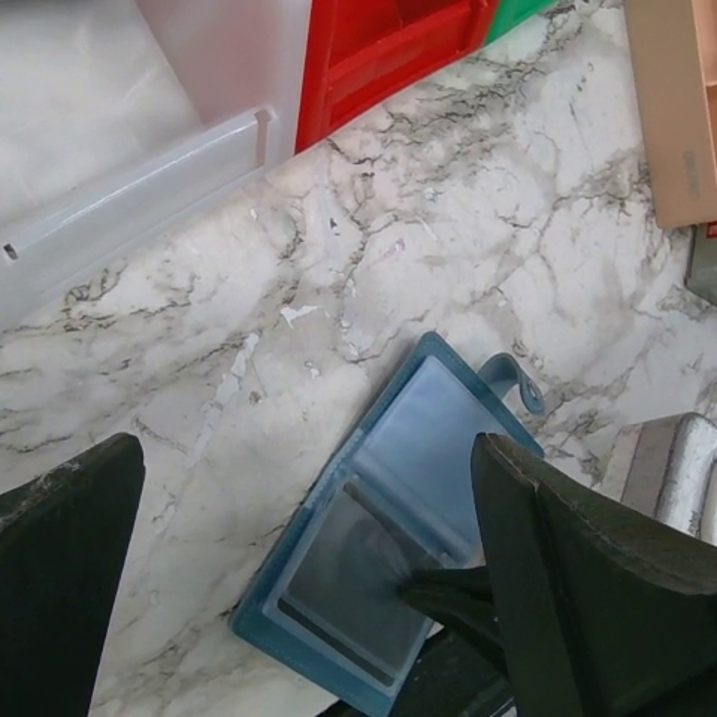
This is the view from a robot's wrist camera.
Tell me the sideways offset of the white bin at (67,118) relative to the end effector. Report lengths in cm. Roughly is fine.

From here, 9 centimetres to the left.

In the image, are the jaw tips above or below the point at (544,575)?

In the image, the jaw tips are above the point at (544,575).

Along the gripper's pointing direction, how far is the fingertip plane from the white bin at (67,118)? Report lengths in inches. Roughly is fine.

5 inches ahead.

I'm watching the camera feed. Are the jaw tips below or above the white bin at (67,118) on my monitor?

In the photo, the jaw tips are below the white bin at (67,118).

